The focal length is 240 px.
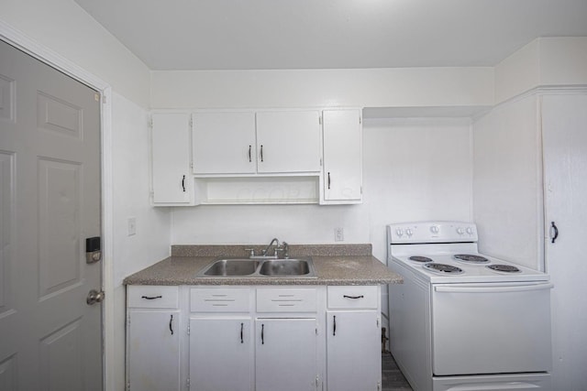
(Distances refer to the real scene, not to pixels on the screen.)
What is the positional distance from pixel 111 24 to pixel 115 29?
5cm

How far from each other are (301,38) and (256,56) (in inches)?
15.0

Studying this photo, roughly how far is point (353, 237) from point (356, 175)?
62cm

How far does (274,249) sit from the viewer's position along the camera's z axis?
7.06 ft

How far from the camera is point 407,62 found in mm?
1833

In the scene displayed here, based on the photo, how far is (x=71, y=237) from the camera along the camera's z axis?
1.21m

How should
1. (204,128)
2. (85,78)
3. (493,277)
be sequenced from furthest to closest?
(204,128) > (493,277) > (85,78)

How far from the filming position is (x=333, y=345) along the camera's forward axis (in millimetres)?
1528

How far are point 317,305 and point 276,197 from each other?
0.99 meters

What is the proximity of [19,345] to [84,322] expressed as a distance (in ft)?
1.07

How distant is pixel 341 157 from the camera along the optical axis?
1859 mm

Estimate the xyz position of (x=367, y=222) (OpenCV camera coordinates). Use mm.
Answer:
(676, 252, 2158)

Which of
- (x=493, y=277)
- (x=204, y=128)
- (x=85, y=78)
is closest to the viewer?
(x=85, y=78)

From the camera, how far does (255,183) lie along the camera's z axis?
2.16 m

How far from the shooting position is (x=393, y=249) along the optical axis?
82.7 inches

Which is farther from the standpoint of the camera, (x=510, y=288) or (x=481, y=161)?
(x=481, y=161)

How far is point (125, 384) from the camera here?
5.09 feet

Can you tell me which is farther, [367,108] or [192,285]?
[367,108]

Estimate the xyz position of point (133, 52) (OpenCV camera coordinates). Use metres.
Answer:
(-1.14, -1.02, 1.68)

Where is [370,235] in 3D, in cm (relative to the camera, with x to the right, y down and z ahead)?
(71, 37, 217)

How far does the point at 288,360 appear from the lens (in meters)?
1.52

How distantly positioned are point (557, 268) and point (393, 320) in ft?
3.93

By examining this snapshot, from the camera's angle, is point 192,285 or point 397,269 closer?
point 192,285
